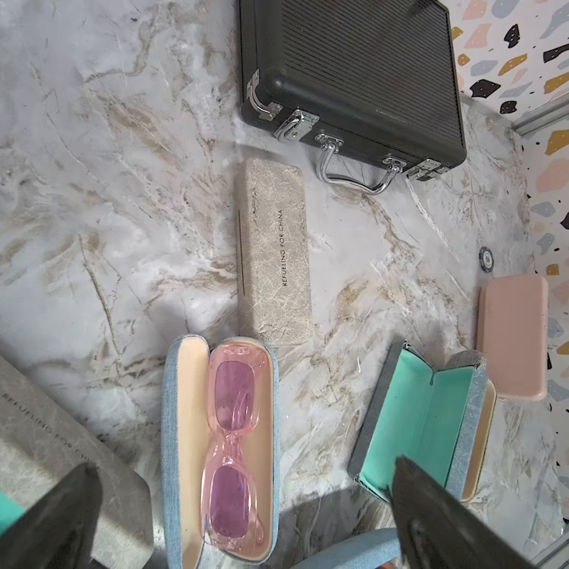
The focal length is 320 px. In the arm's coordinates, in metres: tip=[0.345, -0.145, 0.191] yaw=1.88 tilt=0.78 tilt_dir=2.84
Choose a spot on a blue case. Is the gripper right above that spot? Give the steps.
Blue case: at (171, 445)
Spot straight below the gripper: (133, 397)
Error right in the image ≈ 0.017 m
Error up in the image ≈ -0.023 m
Image right, in the arm's axes = (cos(yaw), sin(yaw)) = (cos(1.88), sin(1.88)) = (-0.304, 0.953)
Image up, in the arm's axes = (-sin(yaw), cos(yaw)) = (-0.953, -0.304)
Move = error right * image right + error up * image up = 0.017 * (-0.304, 0.953) + (-0.023) * (-0.953, -0.304) = (0.017, 0.023) m
Goal = tip + move = (0.345, -0.145) + (0.017, 0.023) = (0.362, -0.122) m
Distance to move = sqrt(0.017^2 + 0.023^2) = 0.029 m
Lined up (within 0.02 m)? 0.029 >= 0.02, so no
